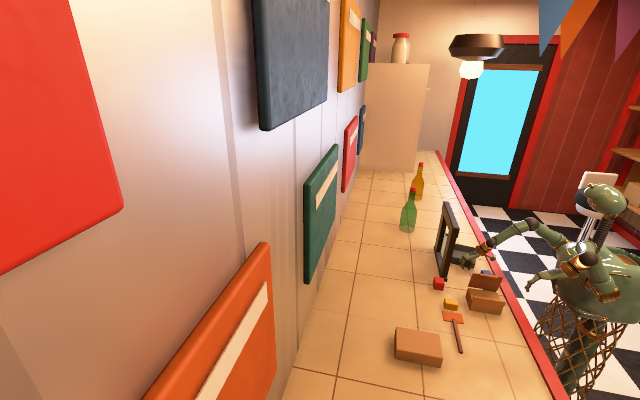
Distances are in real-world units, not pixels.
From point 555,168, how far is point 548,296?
244.5 centimetres

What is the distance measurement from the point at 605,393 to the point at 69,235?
10.526 ft

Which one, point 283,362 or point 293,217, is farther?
point 283,362

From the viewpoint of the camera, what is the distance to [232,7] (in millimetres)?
512

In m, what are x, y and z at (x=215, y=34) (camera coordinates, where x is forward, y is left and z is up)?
(0.472, 0.164, 0.260)

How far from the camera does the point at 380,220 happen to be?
2302mm

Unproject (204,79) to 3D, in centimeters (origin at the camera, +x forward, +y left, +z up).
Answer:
(45.7, 17.6, 18.3)

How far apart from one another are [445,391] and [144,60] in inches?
52.16

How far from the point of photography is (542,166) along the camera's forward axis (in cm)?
456.3

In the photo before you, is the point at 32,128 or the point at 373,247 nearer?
the point at 32,128

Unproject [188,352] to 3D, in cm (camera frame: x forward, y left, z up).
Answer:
(43.8, 19.1, -22.2)

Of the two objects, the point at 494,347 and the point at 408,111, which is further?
the point at 408,111

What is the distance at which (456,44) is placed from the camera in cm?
306.4

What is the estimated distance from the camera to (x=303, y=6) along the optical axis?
0.760m

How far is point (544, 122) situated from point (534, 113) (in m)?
0.194

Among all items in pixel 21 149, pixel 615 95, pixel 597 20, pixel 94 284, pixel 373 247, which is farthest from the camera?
pixel 615 95

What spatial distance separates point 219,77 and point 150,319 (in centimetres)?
37.8

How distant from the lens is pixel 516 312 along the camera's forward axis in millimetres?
1445

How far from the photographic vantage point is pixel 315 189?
3.749 feet

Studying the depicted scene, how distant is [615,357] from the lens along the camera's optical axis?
2396 millimetres

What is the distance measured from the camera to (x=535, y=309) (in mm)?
2855

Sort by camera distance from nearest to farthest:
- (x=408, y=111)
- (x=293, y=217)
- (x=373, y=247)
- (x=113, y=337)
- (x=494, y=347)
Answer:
(x=113, y=337)
(x=293, y=217)
(x=494, y=347)
(x=373, y=247)
(x=408, y=111)

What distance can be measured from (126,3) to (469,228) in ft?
7.690
